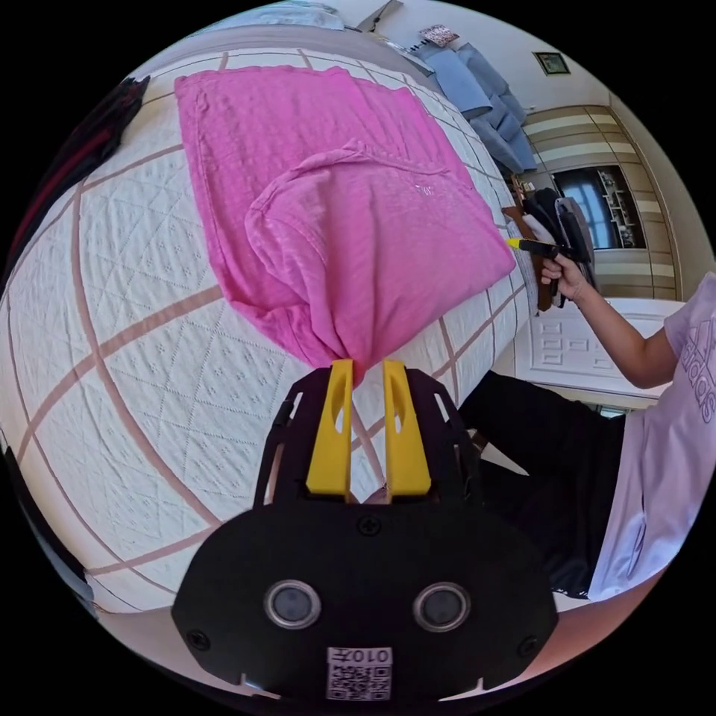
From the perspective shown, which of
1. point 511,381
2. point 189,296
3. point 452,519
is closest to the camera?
point 452,519

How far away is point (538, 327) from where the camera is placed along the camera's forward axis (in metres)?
2.10

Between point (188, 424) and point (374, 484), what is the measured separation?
0.27 metres

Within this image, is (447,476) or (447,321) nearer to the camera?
(447,476)

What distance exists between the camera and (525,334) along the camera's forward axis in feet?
7.40

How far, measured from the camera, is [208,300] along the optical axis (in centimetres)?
16.5

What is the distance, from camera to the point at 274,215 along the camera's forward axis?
172 millimetres

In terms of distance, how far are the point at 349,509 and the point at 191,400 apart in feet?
0.64

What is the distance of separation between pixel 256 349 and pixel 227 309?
0.05 metres

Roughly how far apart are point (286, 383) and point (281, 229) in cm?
16.1

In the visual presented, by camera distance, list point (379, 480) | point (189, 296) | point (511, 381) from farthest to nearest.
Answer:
point (511, 381) > point (379, 480) > point (189, 296)

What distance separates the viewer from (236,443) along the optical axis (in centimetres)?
18.5

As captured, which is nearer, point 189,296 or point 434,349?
point 189,296

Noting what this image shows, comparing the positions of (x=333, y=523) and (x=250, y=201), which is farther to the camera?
(x=250, y=201)

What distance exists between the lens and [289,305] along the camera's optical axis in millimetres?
199

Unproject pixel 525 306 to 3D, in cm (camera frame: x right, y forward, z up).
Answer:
(61.4, 61.9, 22.1)

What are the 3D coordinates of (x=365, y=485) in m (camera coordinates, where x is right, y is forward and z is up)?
(0.005, 0.286, -0.183)

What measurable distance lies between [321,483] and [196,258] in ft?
0.75

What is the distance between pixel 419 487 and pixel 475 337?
436 millimetres

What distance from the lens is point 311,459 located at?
0.231ft

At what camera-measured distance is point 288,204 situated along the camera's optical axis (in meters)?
0.18

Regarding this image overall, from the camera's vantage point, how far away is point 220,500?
0.17 metres

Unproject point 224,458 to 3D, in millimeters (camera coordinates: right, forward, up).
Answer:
(-144, 178, -98)
